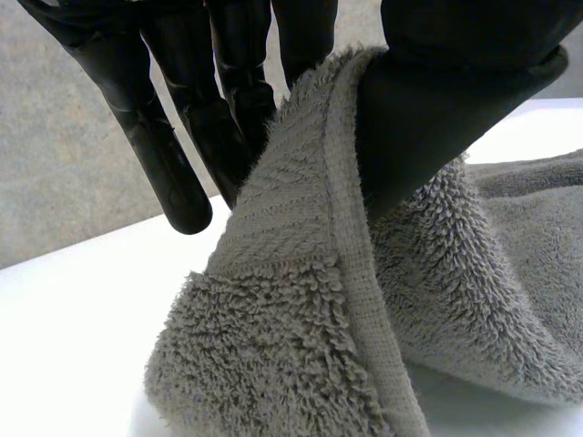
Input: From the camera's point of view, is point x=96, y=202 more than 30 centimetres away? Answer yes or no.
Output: Yes.
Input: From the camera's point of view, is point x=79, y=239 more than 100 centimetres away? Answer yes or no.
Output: No.
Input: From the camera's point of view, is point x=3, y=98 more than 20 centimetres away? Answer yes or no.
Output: Yes.
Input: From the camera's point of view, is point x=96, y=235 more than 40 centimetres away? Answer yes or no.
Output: Yes.
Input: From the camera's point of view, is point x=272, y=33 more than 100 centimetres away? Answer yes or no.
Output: No.
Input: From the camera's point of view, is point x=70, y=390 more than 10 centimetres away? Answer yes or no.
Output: Yes.
